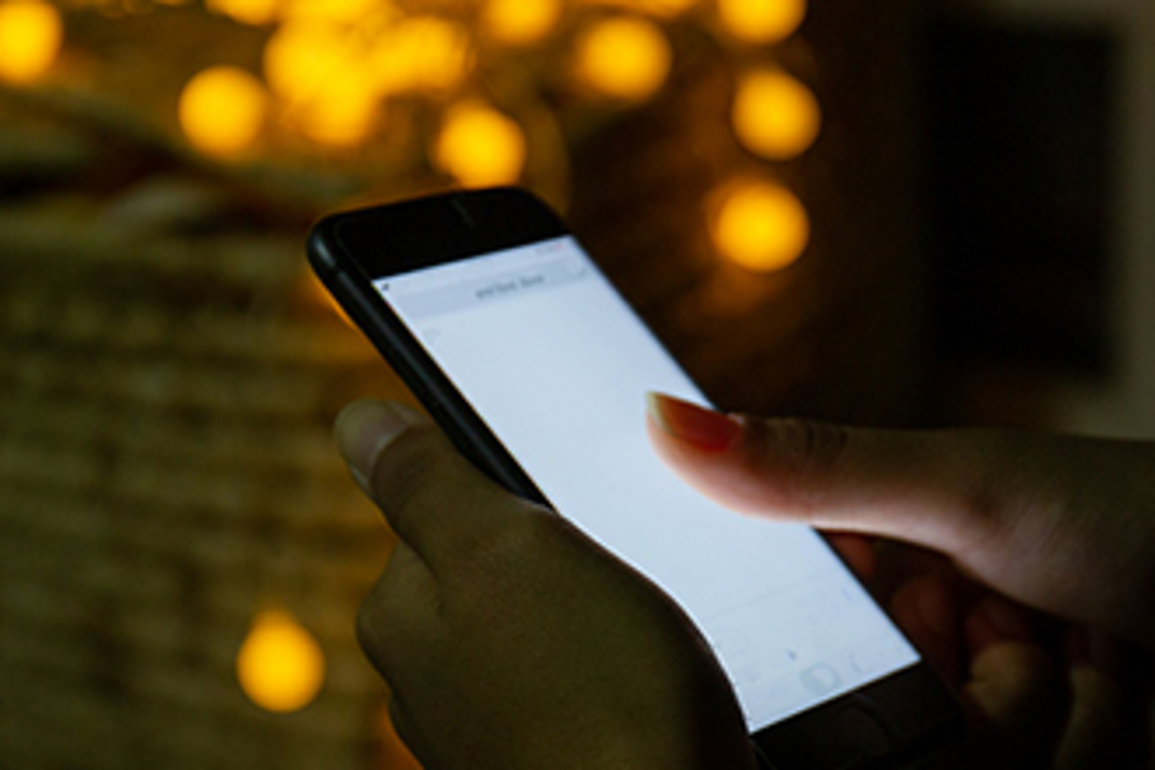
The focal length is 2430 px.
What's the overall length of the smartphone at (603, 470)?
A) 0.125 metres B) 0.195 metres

A

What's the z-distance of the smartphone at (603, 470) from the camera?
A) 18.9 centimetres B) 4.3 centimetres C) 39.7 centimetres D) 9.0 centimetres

C

